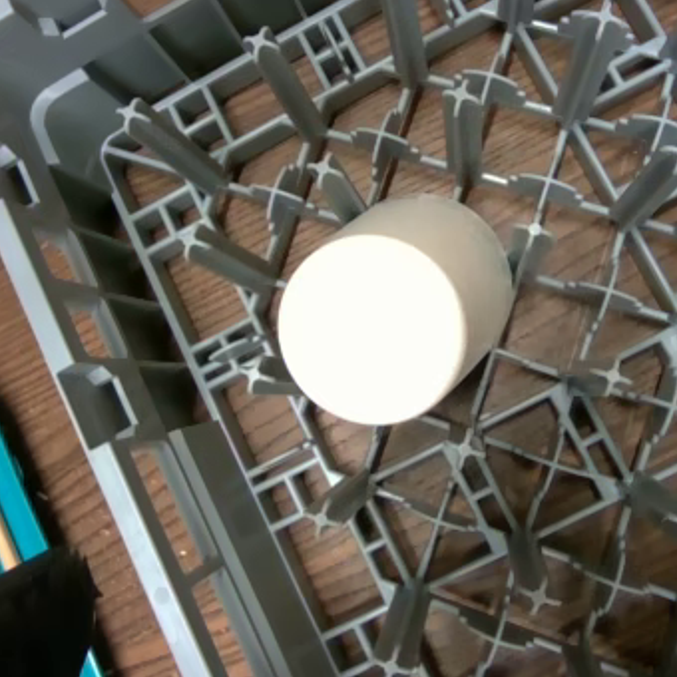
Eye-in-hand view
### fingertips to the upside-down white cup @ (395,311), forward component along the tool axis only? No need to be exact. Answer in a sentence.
Projected onto the approach axis, the distance from the fingertips to the upside-down white cup @ (395,311) comes to 10 centimetres.

